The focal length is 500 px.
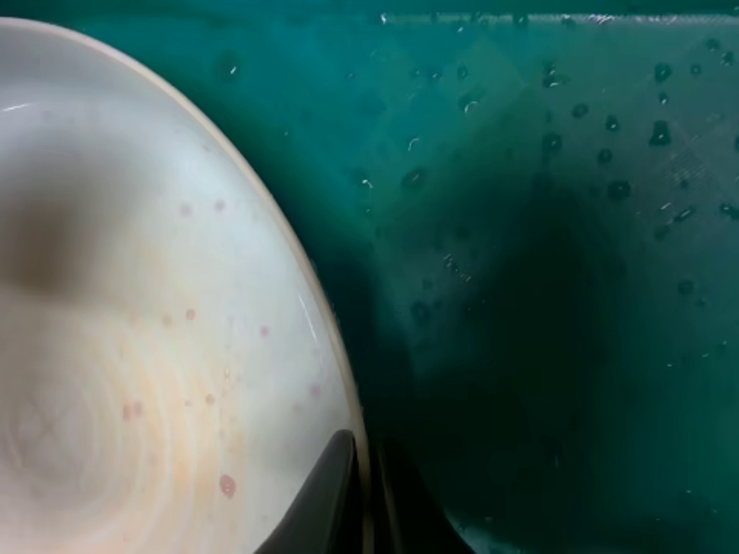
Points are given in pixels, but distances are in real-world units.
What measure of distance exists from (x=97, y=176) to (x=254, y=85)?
47 millimetres

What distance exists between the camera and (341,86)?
0.100 meters

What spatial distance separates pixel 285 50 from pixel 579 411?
9.1cm

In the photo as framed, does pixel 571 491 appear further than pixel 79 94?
No

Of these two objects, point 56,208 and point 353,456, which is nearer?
point 353,456

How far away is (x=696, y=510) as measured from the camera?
0.085 m

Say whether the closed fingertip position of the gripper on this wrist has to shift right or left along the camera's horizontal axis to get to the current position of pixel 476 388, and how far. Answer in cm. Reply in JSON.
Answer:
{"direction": "right", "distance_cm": 2.1}

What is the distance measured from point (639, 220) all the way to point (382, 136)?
4.9cm

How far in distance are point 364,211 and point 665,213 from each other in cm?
5.4

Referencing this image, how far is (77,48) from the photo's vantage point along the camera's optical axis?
0.117 meters

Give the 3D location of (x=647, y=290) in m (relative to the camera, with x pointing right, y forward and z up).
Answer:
(0.048, 0.086, -0.002)

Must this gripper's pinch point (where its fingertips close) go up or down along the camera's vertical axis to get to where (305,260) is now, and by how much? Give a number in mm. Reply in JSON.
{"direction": "up", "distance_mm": 38}

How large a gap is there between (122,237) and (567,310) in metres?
0.100

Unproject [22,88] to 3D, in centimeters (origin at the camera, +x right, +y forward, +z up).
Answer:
(-8.8, 12.4, 4.8)

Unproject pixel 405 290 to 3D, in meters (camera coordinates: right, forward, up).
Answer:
(0.007, 0.099, -0.003)

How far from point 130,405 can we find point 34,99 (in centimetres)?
8.1

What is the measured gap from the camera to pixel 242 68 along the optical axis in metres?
0.107

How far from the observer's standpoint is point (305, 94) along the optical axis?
0.103 meters

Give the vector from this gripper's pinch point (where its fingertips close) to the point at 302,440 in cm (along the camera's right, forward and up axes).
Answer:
(-1.3, 0.9, 0.0)

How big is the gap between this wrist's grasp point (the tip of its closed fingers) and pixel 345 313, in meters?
0.028

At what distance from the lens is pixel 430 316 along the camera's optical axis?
98 mm

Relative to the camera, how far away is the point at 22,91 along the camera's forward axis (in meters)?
0.124

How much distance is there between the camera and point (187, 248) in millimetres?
112

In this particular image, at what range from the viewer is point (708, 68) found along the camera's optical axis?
3.18 inches
